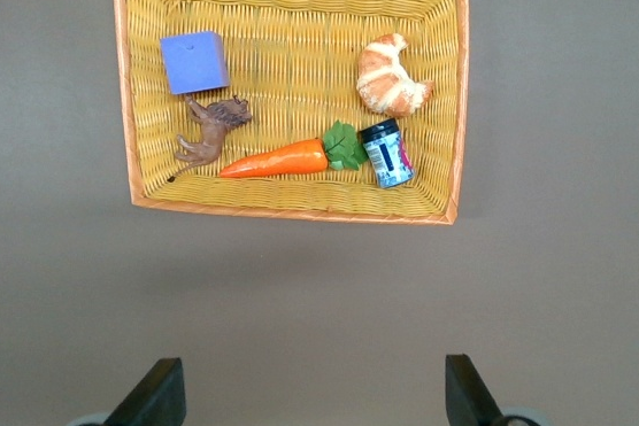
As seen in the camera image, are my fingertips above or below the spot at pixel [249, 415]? Above.
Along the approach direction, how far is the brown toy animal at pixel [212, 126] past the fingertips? 40.3 centimetres.
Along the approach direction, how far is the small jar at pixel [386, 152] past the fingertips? 38.7 centimetres.
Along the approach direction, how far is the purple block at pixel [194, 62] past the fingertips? 36.4 centimetres.
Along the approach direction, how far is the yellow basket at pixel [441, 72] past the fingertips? 39.3 centimetres.
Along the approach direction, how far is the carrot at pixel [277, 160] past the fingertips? 40.6 centimetres.
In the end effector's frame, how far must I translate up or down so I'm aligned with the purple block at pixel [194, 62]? Up by 17.6 centimetres.
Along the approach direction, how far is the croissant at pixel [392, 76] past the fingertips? 38.3 centimetres.
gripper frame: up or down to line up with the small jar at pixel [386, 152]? Up.
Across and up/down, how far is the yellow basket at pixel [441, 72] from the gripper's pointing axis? Right by 13.0 centimetres, up by 16.9 centimetres.
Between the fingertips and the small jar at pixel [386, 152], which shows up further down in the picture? The fingertips.
